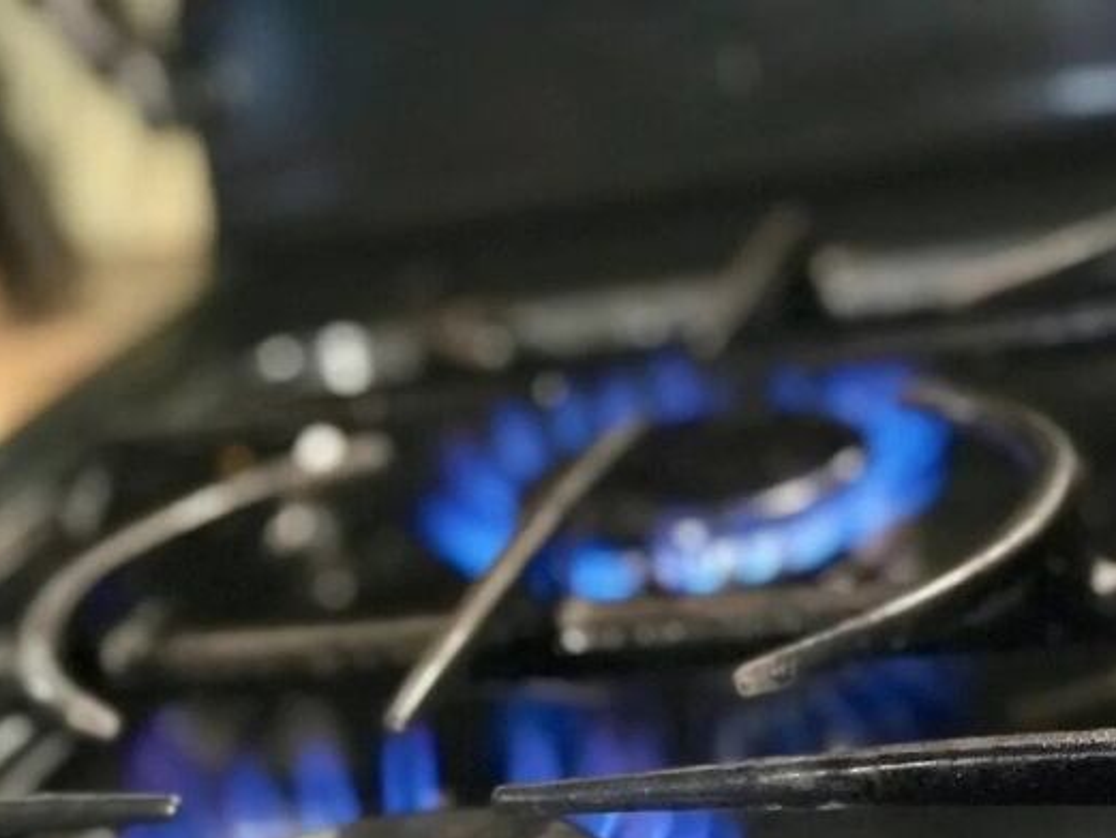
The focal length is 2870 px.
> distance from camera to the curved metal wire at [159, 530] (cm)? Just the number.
56
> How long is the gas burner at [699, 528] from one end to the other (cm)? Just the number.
10
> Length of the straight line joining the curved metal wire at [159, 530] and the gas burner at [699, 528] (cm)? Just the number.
10
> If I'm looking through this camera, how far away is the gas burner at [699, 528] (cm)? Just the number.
54
